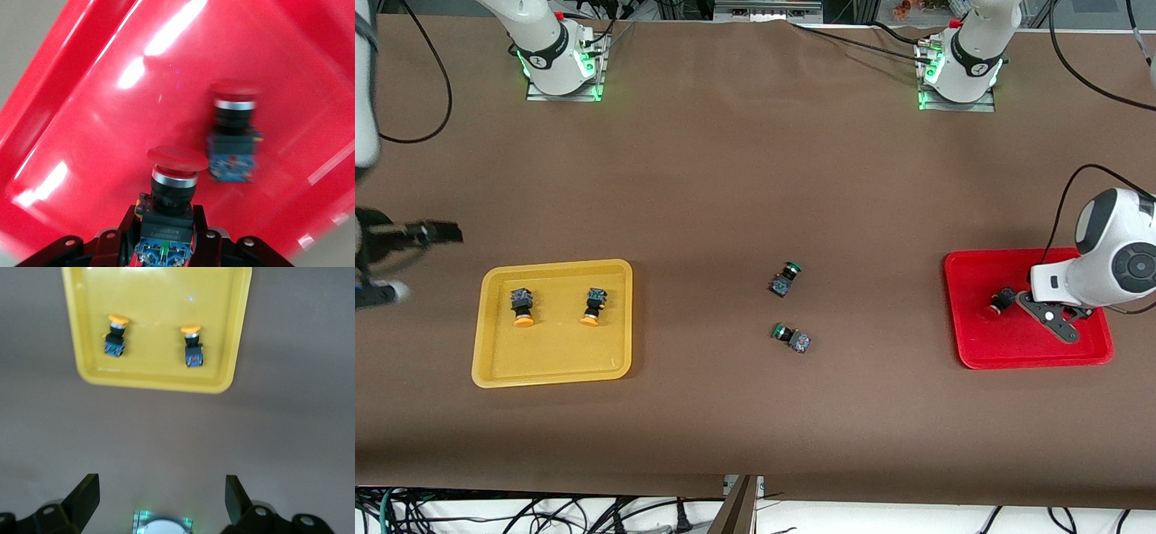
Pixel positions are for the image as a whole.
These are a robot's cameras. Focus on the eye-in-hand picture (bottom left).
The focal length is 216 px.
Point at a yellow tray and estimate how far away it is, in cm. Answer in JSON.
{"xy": [155, 381], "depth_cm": 47.3}
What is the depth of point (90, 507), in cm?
13.4
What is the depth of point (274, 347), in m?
0.441
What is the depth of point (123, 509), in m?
0.698
